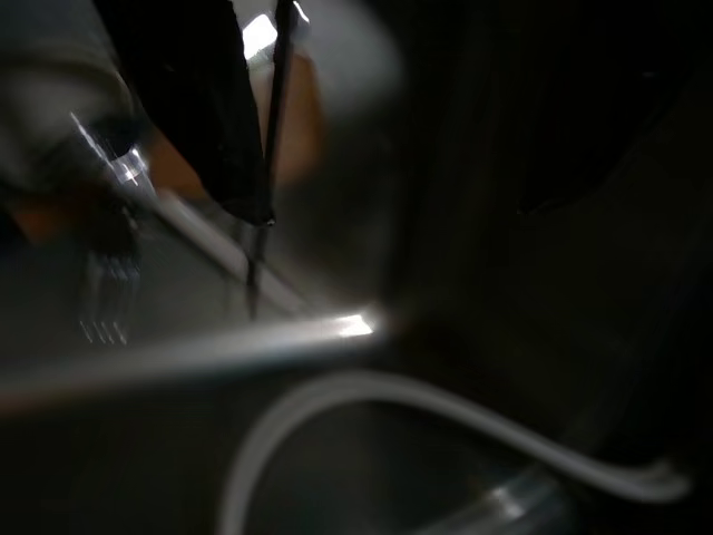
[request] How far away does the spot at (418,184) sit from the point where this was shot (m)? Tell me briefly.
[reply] 0.356 m, roughly.
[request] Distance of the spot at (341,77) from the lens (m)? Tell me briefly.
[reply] Its depth is about 0.287 m.
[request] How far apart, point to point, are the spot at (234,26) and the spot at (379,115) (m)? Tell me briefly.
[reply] About 0.259 m apart.
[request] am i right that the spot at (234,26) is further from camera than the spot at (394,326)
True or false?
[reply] false
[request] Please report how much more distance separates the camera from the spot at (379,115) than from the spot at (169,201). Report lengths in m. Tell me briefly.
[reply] 0.049 m farther.
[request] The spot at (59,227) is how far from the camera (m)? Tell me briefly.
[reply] Maybe 0.243 m.
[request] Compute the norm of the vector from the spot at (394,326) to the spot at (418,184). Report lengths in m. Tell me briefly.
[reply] Close to 0.122 m.
